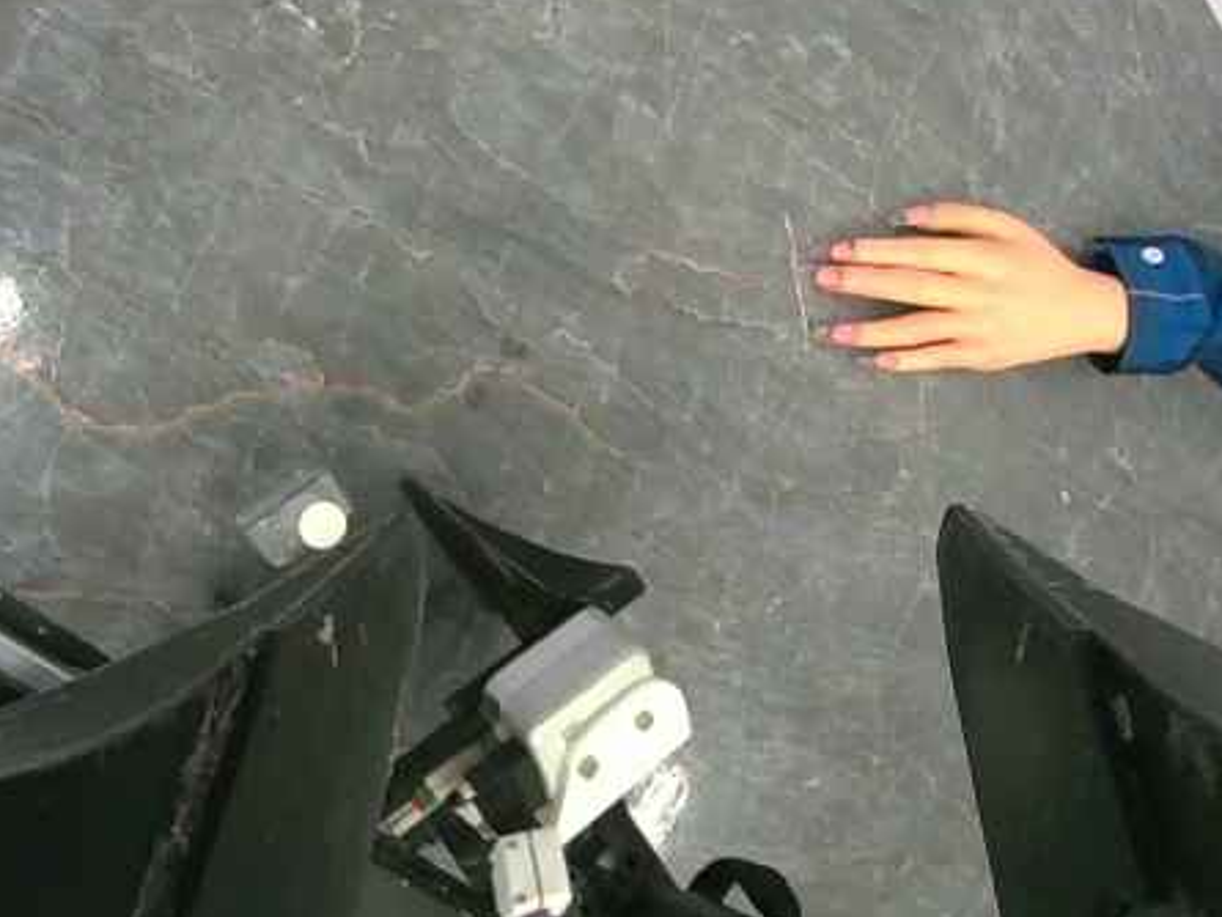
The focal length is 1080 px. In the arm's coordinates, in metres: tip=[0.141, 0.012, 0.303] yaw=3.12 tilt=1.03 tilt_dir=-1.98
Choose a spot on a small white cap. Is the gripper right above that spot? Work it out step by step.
Small white cap: at (325, 520)
Spot straight below the gripper: (263, 482)
Error right in the picture ≈ 0.009 m
Error up in the picture ≈ -0.011 m
Picture right, in the arm's axes = (cos(yaw), sin(yaw)) = (cos(3.12), sin(3.12)) = (-1.000, 0.022)
Picture up, in the arm's axes = (-sin(yaw), cos(yaw)) = (-0.022, -1.000)
Move = error right · picture right + error up · picture up = 0.009 · (-1.000, 0.022) + (-0.011) · (-0.022, -1.000) = (-0.009, 0.011) m
New position = tip + move = (0.141, 0.012) + (-0.009, 0.011) = (0.132, 0.023) m
Distance to move = √((-0.009)² + 0.011²) = 0.014 m
Lined up (within 0.02 m)? 0.014 < 0.02, so yes
